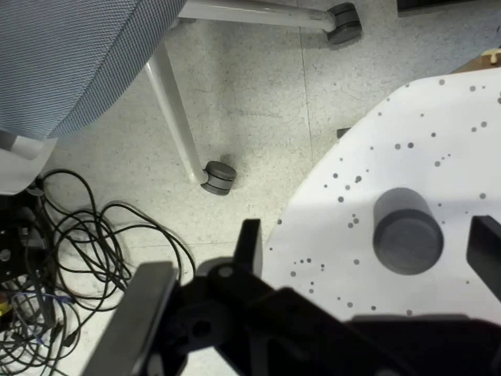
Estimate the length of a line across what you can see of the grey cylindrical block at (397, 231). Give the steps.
Real size ≈ 2.3 cm
Edge pixels: (374, 231), (441, 231)
Apparent size = 441 - 374 = 67 px
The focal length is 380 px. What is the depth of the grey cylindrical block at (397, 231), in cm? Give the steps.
Distance from the camera = focal length × real size / apparent size = 380 × 2.3 / 67 = 13.0 cm
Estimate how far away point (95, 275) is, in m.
0.922
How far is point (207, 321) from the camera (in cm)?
11.4
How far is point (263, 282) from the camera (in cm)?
10.5
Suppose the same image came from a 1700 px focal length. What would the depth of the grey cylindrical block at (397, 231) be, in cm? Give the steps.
Distance from the camera = focal length × real size / apparent size = 1700 × 2.3 / 67 = 58.4 cm
